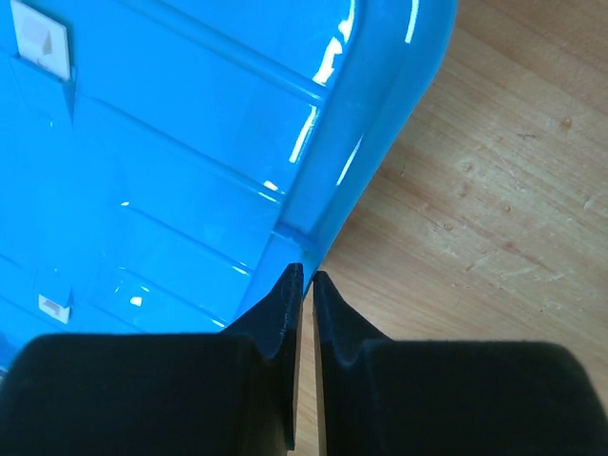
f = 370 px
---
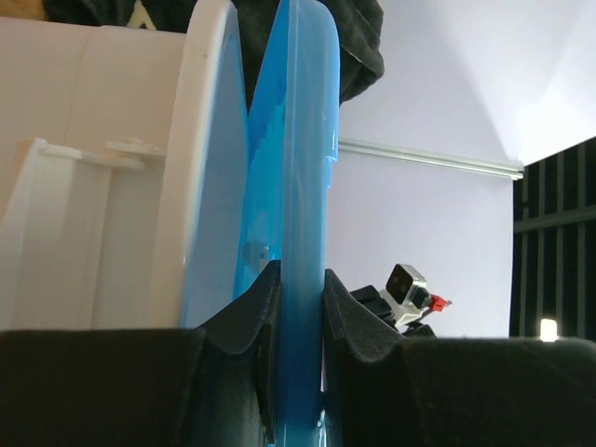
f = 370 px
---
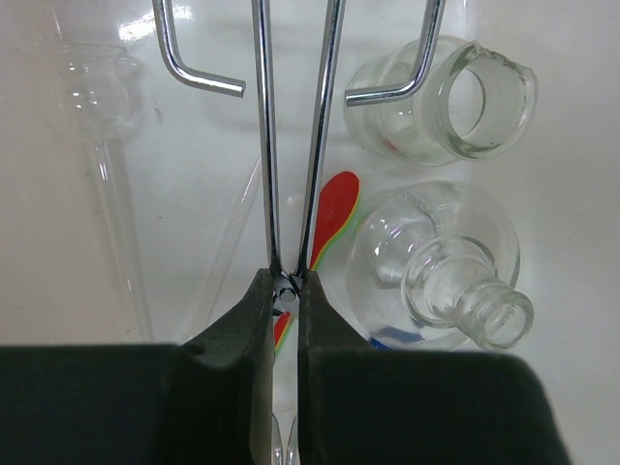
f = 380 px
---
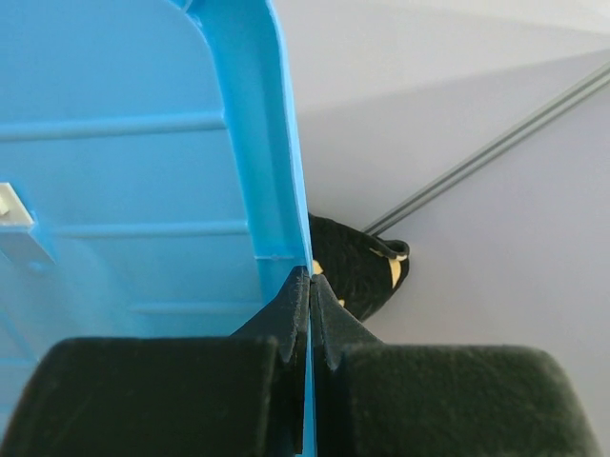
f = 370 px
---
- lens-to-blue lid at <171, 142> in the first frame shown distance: 14 cm
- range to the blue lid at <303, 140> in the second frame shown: 12 cm
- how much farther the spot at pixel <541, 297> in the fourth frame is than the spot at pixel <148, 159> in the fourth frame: 59 cm
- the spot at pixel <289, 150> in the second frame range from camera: 12 cm
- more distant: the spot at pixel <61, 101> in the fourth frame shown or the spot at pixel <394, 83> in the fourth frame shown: the spot at pixel <394, 83> in the fourth frame shown
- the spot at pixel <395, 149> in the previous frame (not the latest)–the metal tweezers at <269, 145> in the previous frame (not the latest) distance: 6 cm
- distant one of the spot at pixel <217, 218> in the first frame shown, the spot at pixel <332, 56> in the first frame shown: the spot at pixel <217, 218> in the first frame shown
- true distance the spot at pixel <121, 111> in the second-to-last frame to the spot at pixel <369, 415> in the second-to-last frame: 18 cm
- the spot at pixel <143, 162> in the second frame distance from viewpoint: 11 cm
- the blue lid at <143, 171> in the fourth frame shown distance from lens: 15 cm
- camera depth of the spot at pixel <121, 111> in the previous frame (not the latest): 17 cm
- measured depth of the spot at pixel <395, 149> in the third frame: 15 cm
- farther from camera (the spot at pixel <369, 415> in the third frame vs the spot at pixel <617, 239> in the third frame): the spot at pixel <617, 239> in the third frame
